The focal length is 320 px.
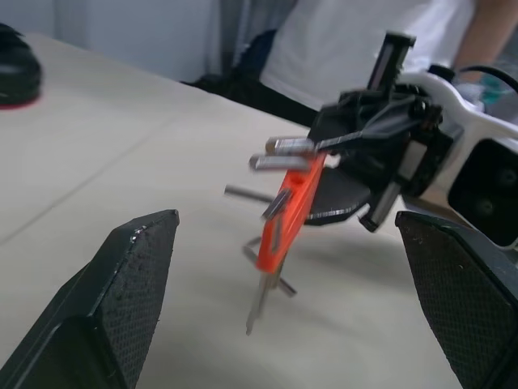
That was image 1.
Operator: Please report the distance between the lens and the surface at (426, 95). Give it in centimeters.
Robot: 15.6 cm.
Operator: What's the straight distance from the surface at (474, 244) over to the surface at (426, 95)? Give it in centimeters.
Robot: 11.0 cm.
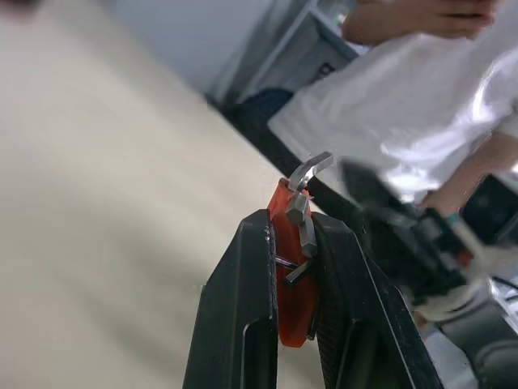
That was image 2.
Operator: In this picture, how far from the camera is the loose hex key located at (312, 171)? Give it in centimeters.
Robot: 10.2 cm.
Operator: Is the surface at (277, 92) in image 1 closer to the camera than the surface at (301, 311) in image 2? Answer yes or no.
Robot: No.
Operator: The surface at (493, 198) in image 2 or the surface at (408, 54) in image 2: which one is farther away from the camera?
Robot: The surface at (408, 54) in image 2.
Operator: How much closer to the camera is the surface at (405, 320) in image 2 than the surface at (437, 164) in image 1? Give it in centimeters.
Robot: 8.7 cm.
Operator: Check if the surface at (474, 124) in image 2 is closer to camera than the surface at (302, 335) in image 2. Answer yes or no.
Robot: No.
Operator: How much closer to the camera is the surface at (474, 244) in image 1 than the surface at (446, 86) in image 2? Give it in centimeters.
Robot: 50.4 cm.
